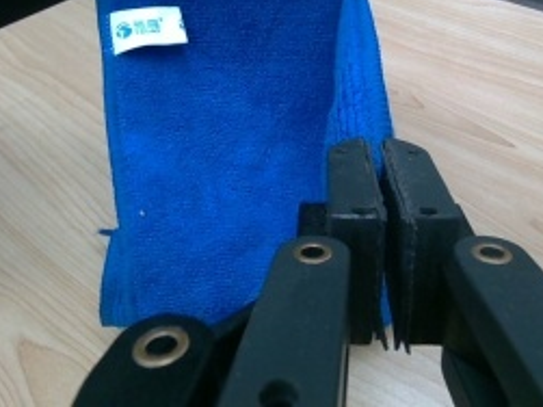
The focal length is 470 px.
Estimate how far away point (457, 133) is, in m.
0.336
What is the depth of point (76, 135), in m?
0.356
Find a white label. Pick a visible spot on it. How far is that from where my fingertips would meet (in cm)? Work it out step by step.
Where the fingertips would meet: pixel (369, 174), depth ≈ 11.2 cm
White label: pixel (148, 29), depth ≈ 21.8 cm
Ahead = object depth − fingertip depth = 21.8 − 11.2 = 10.6 cm
Right of the fingertips ≈ -9.4 cm
Down from the fingertips ≈ -6.1 cm
Straight-line distance = √(ahead² + right² + down²) = √(10.6² + (-9.4)² + (-6.1)²) = 15.4 cm
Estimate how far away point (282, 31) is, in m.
0.228
